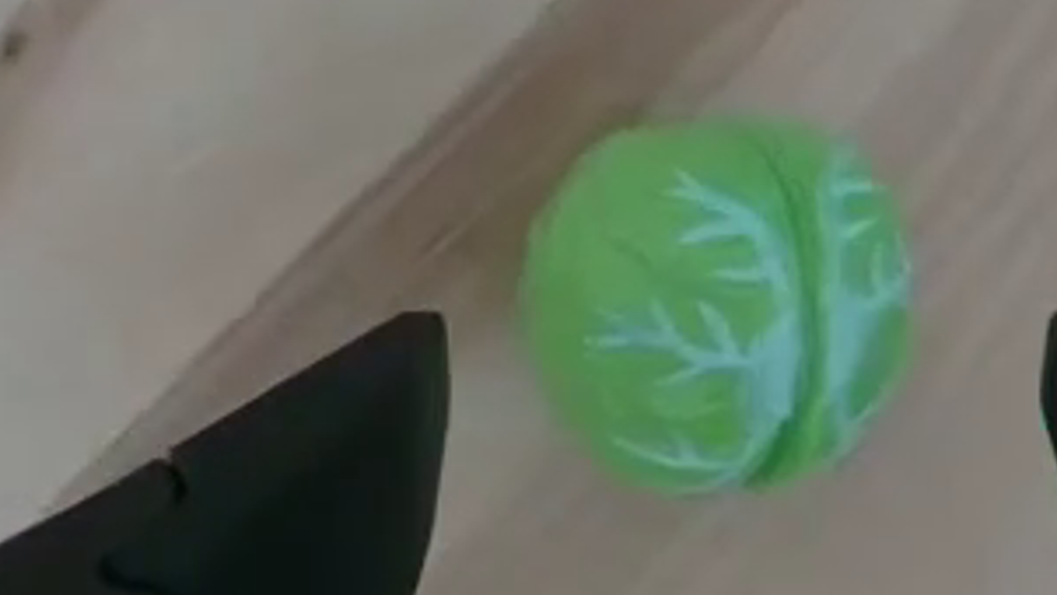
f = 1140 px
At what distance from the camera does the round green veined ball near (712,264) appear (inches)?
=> That's 5.2 inches.
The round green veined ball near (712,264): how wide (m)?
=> 0.049 meters, roughly.
